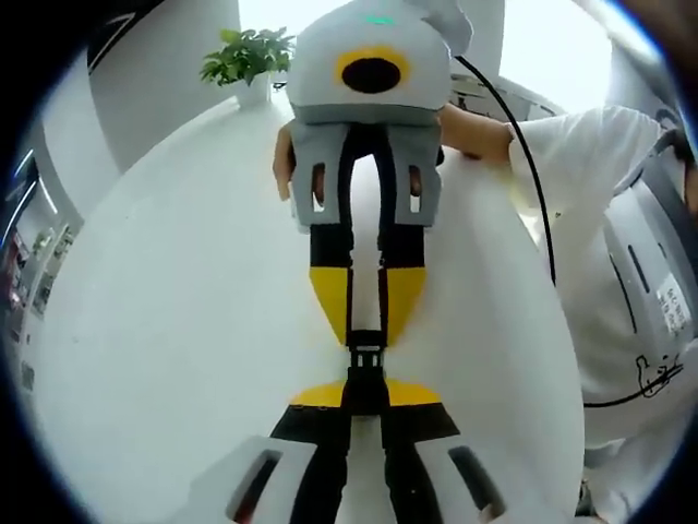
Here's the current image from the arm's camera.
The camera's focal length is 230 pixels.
Is the small black plastic buckle at (x=365, y=367) more distant from the camera than 71 mm? Yes or no?
Yes.
I need to know if the white table at (x=165, y=305) is closer than 300 mm to the camera. Yes or no?
Yes.
Guess how far the spot at pixel (x=283, y=372) is from the lens. No need to be exact.
~136 mm.
